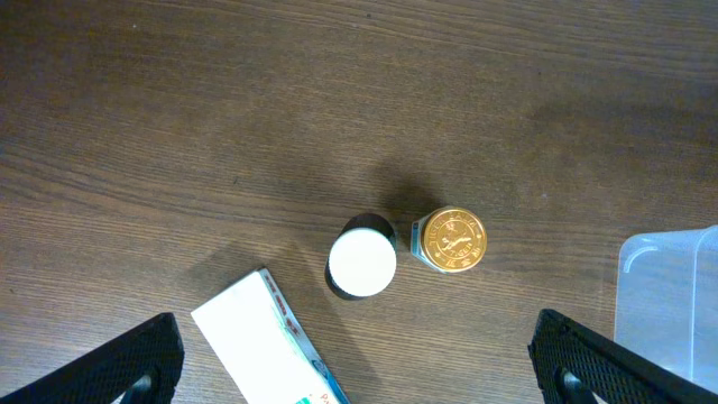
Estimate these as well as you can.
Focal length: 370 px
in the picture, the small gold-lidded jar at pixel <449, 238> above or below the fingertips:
above
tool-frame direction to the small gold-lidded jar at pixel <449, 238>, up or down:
down
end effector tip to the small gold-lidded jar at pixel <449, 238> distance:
13.6 centimetres
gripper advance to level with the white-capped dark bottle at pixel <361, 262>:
6.3 centimetres
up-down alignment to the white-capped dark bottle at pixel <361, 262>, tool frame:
2.2 centimetres down
